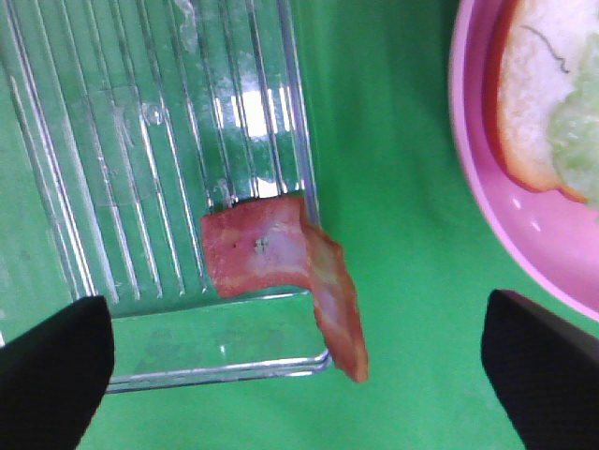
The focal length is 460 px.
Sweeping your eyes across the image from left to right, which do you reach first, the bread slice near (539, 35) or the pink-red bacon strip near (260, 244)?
the pink-red bacon strip
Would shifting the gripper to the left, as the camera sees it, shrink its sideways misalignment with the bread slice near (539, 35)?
no
